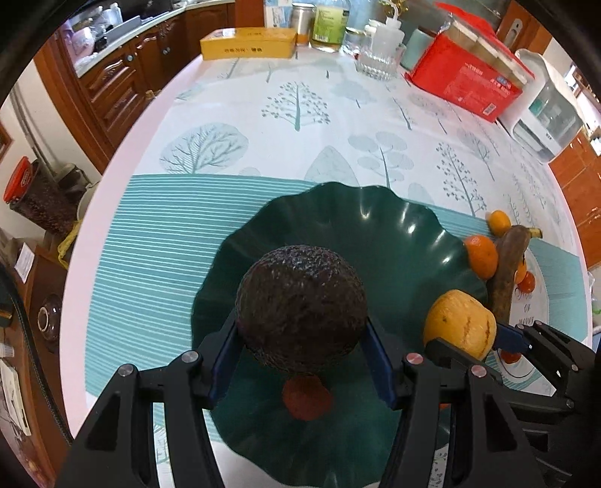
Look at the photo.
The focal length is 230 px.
### Locate a dark bumpy avocado and estimate the distance from the camera (m). Don't guess: give 'NOT_FOUND' if it isn't shown.
(300,307), 0.09m

### what depth is the dark green scalloped plate at (376,225) at
[m] Roughly is fine. Don't guess: give 'NOT_FOUND' if it isn't shown.
0.18

### At which pixel can you see the dull red lychee-like fruit, and how far away, in m? Don't guess: give 'NOT_FOUND' if it isn't shown.
(305,398), 0.12m

### The spot at (480,245) or the spot at (393,110), which one's closer?
spot at (480,245)

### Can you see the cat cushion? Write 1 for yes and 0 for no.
0

